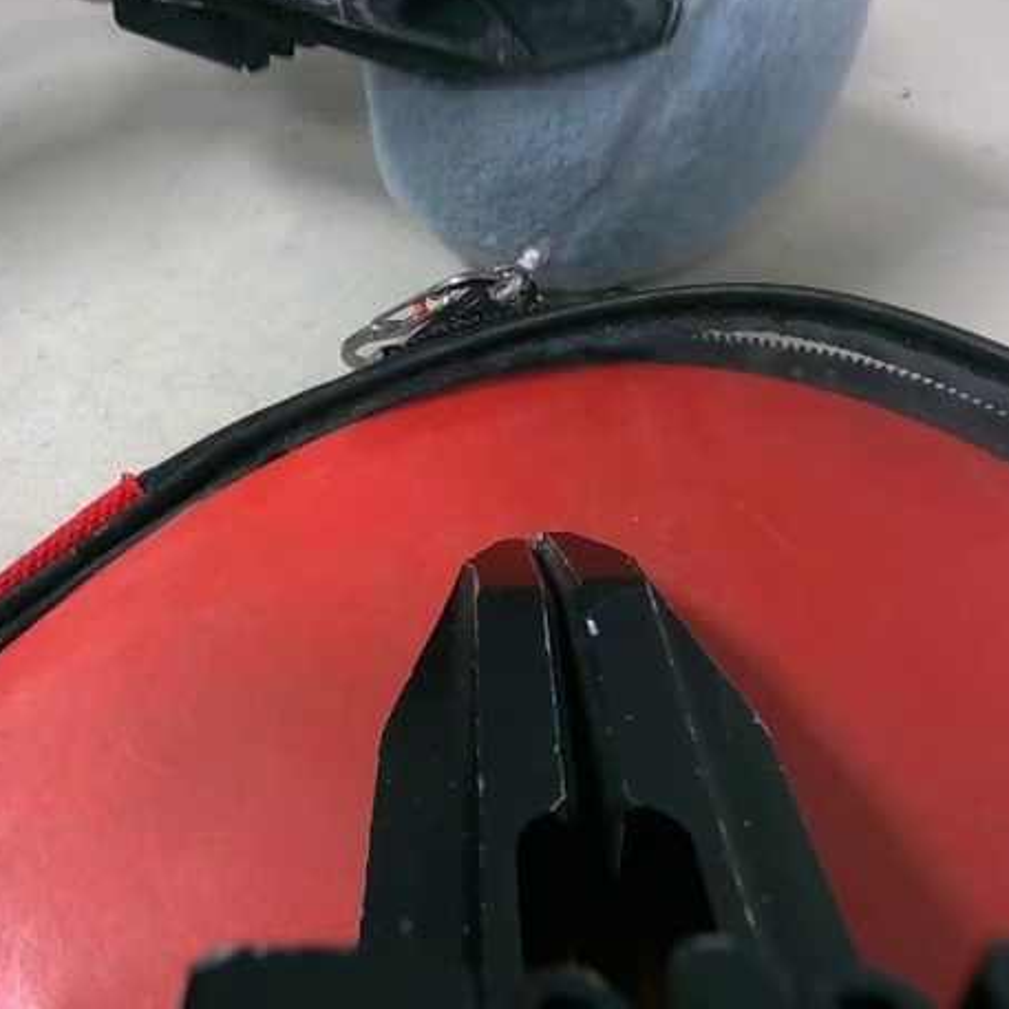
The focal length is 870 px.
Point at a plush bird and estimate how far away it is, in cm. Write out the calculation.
Location: (617, 168)
Edge pixels: (420, 215), (866, 10)
Apparent size = √((866 − 420)² + (215 − 10)²) = 491 px
True size ≈ 7.3 cm
Distance = focal length × true size / apparent size = 870 × 7.3 / 491 = 12.9 cm
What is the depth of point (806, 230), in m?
0.163
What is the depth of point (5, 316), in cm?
18.0
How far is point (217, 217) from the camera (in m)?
0.189
